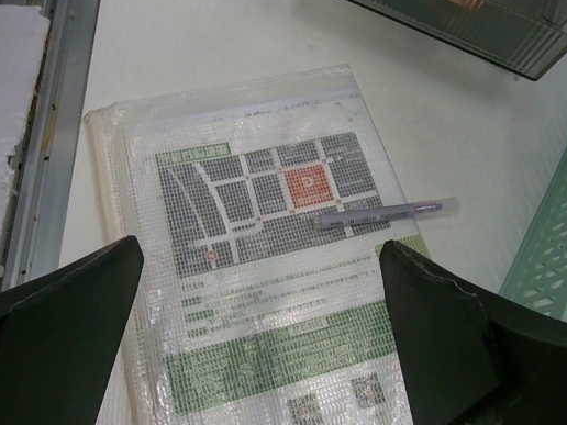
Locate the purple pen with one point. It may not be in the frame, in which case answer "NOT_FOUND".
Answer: (382, 214)
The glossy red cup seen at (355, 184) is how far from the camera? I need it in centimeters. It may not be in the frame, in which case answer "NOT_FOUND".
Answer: NOT_FOUND
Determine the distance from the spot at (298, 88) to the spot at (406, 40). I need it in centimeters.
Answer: 13 cm
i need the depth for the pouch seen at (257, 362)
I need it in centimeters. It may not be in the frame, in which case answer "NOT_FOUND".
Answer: 30 cm
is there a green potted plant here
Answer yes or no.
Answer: No
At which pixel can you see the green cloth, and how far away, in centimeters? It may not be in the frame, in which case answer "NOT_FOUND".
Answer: NOT_FOUND
